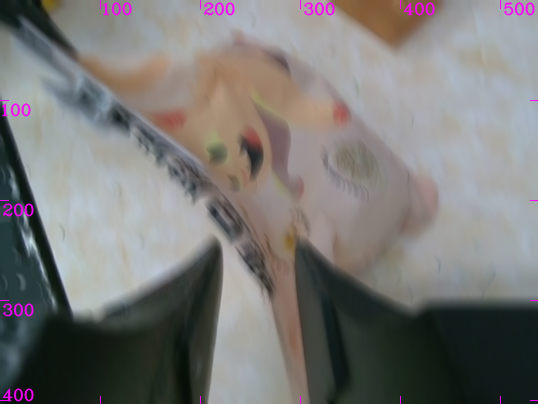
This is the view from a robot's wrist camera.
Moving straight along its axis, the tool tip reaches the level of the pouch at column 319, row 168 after 8 centimetres.
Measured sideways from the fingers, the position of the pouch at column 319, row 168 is 4 centimetres to the right.
